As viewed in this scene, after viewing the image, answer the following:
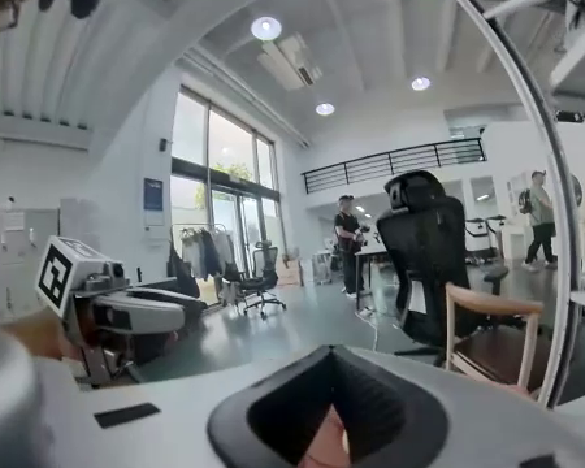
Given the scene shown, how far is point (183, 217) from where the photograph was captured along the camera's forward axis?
3.526m

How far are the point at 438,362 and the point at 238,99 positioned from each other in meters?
6.060

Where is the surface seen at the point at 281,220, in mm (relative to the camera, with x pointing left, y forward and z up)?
(353, 6244, 433)

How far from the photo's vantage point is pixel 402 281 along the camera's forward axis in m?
0.969

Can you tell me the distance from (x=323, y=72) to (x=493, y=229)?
649.6 centimetres

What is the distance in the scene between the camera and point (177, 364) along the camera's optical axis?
1.603 meters

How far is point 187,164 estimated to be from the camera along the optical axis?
363.7 centimetres

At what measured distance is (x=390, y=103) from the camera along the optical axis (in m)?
5.467

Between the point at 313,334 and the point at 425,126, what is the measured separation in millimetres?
6867

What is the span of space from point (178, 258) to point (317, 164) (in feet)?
18.468

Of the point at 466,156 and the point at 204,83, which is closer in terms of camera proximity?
the point at 204,83

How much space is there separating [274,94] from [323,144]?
2376 millimetres

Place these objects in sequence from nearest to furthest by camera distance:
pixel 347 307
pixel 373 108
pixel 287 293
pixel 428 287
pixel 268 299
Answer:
pixel 428 287 → pixel 347 307 → pixel 268 299 → pixel 287 293 → pixel 373 108

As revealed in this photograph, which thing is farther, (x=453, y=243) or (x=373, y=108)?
(x=373, y=108)

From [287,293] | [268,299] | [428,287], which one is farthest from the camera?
[287,293]

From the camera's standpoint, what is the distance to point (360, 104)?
593.3 cm

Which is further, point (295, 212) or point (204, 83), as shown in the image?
point (295, 212)

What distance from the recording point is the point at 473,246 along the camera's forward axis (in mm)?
3852

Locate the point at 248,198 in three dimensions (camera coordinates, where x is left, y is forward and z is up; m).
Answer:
(1.152, 5.201, 0.940)

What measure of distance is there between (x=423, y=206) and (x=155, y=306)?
92.2cm

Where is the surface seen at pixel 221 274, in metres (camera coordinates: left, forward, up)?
(1.250, 3.371, -0.697)

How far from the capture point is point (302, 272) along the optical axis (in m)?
5.105

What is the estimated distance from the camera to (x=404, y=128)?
5370mm
